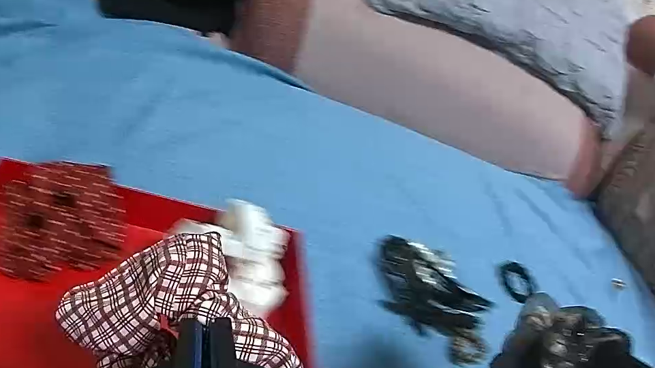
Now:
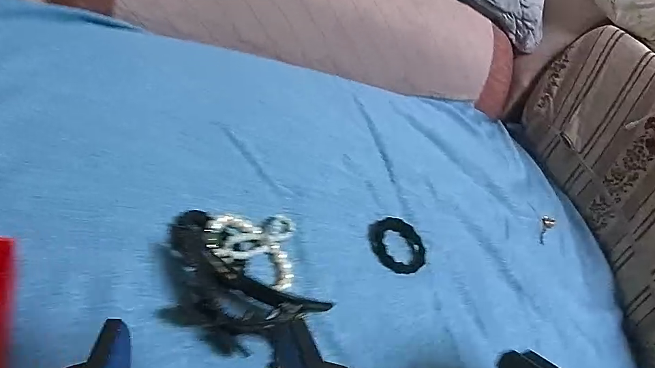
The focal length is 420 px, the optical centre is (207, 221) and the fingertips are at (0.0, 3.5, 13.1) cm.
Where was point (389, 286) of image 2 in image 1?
[512, 309]
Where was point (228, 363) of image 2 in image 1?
[424, 342]
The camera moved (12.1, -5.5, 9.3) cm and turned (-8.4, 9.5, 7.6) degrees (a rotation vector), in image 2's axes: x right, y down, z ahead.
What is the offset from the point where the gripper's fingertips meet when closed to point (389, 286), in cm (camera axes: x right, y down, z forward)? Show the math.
Match in image 1: (512, 309)
Lens distortion: too large to triangulate
Estimated depth: about 32.3 cm
Right of the camera: about 15.2 cm
Down from the camera: about 5.4 cm
Offset = (right, down, depth) - fingertips = (15.2, 5.4, 32.3) - (0.0, 3.5, 13.1) = (15.2, 1.9, 19.2) cm
Between the fingers? no
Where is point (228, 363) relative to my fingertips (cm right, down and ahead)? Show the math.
Match in image 1: (424, 342)
Lens distortion: too large to triangulate
Estimated depth: about 24.8 cm
Right of the camera: about 1.3 cm
Down from the camera: about 8.7 cm
Offset = (right, down, depth) - fingertips = (1.3, 8.7, 24.8) - (0.0, 3.5, 13.1) = (1.3, 5.2, 11.7) cm
Between the fingers? no
